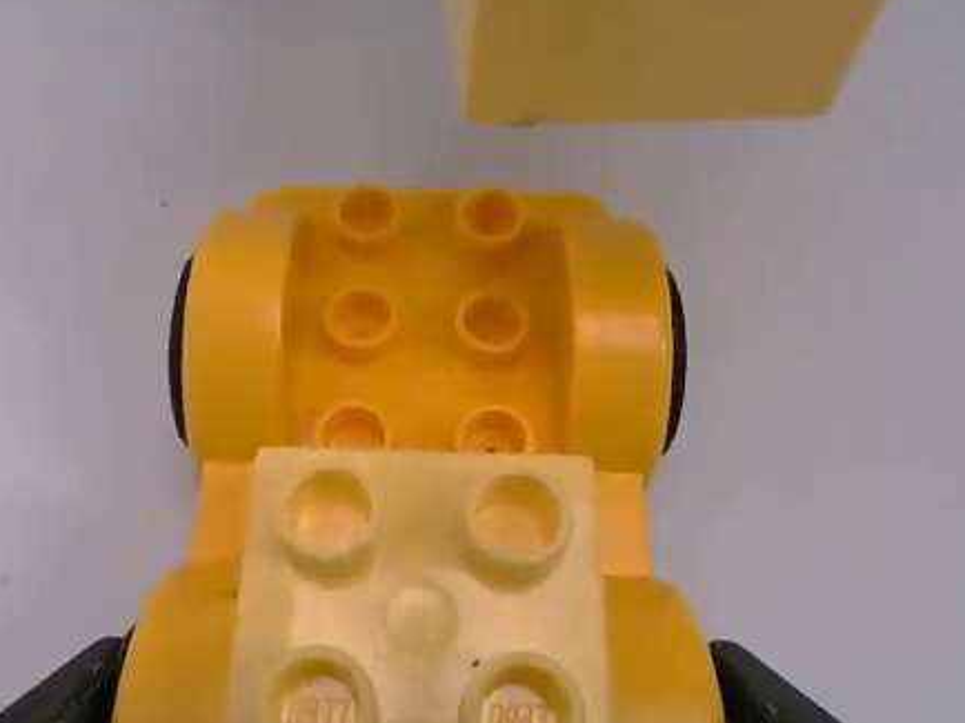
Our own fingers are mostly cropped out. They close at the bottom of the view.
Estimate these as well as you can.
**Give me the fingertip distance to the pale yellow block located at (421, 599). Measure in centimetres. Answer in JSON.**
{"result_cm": 2.6}

